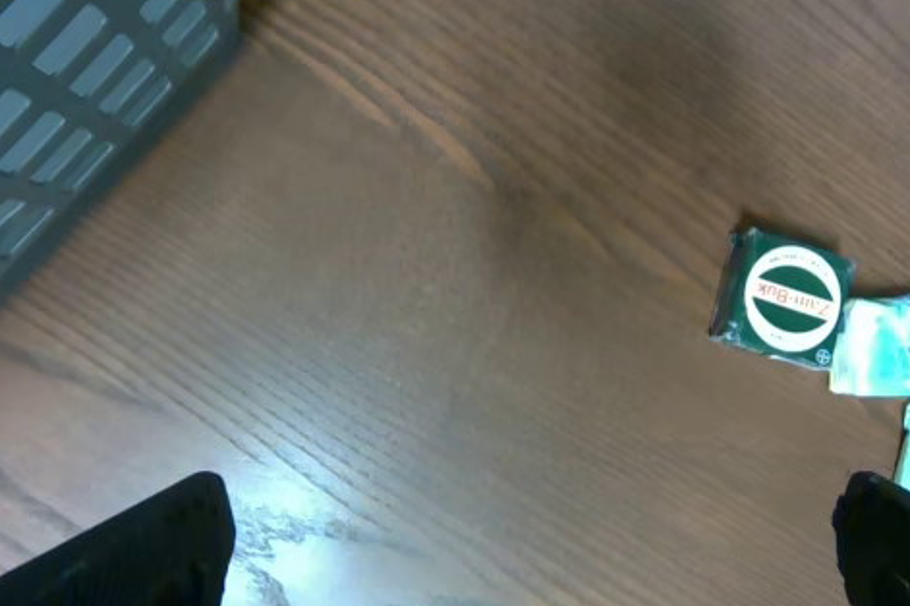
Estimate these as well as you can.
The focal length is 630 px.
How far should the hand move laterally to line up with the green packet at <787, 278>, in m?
0.137 to the right
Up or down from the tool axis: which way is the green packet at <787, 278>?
down
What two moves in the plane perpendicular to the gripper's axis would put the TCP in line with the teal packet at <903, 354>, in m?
0.200 to the right / 0.105 down
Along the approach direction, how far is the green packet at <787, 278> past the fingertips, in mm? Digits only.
229
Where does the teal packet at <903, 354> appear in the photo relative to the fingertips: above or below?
Above.
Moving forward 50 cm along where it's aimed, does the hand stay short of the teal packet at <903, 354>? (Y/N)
N.
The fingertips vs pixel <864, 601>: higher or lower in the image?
Higher.
